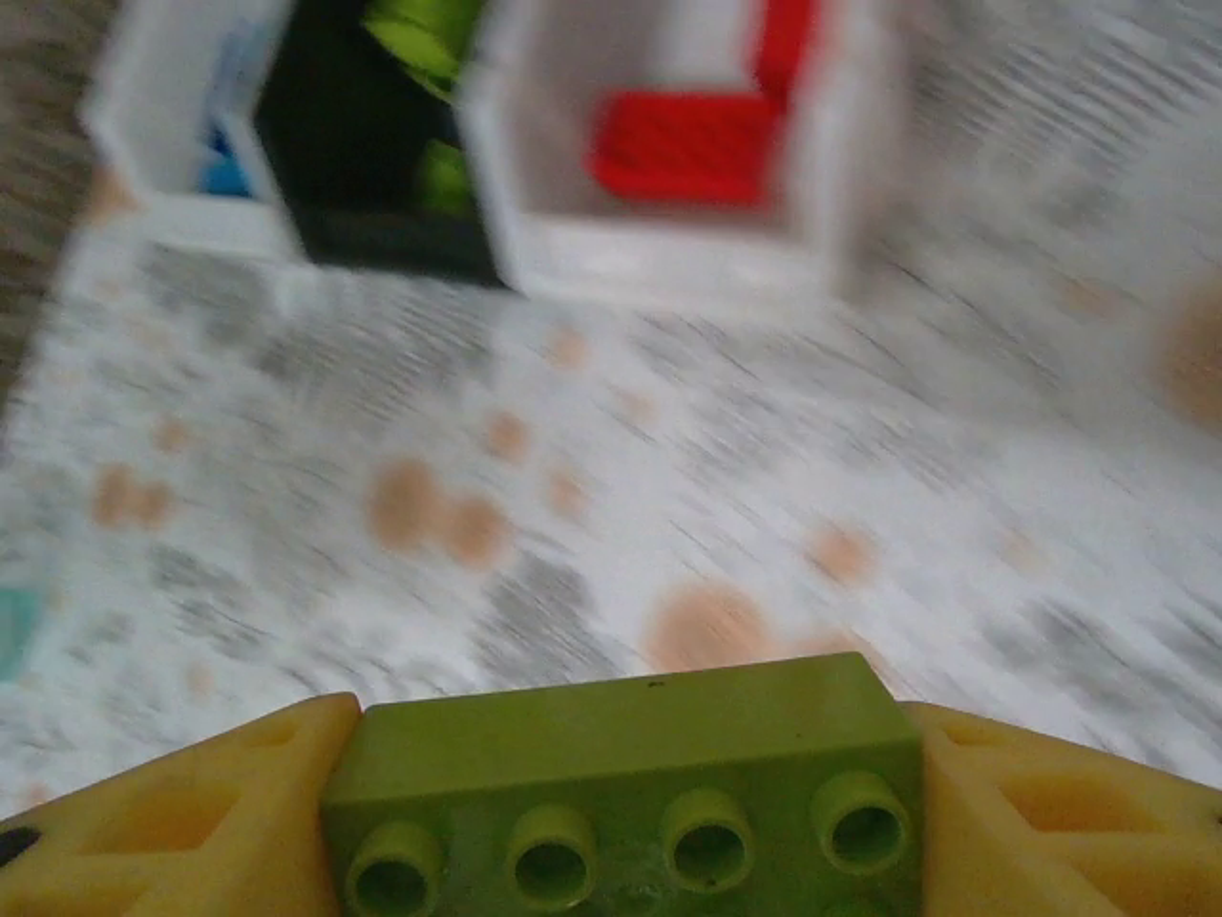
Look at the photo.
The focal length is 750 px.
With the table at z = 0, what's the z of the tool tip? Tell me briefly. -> The fingertips are 5.9 inches off the table.
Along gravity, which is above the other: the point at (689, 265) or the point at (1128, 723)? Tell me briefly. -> Of the point at (689, 265) and the point at (1128, 723), the point at (689, 265) is higher.
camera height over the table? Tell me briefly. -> The camera is 9.4 inches above the table.
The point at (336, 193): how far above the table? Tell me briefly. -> Relative to the table, the height of the point at (336, 193) is 1.4 inches.
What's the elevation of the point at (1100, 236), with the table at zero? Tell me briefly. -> Relative to the table, the height of the point at (1100, 236) is 0.0 inches.
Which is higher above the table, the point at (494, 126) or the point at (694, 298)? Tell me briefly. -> Of the point at (494, 126) and the point at (694, 298), the point at (494, 126) is higher.
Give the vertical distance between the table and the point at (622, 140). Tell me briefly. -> Relative to the table, the height of the point at (622, 140) is 1.1 inches.
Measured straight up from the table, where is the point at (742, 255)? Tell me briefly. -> Relative to the table, the height of the point at (742, 255) is 1.8 inches.
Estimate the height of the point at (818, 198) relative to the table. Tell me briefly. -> Measured up from the table, the point at (818, 198) is at 2.4 inches.
